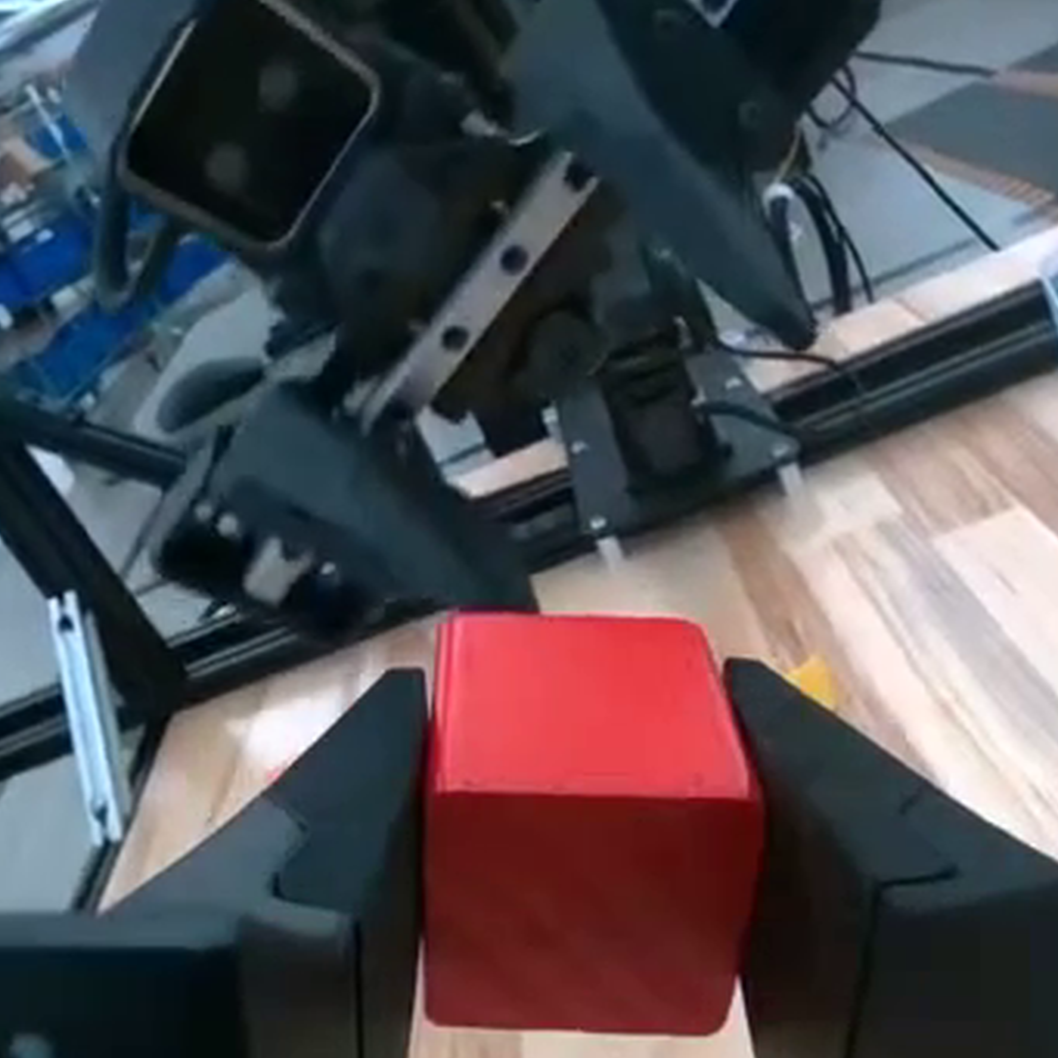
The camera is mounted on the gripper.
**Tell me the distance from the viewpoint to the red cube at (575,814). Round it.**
8 cm

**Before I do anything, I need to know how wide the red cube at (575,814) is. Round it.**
3 cm

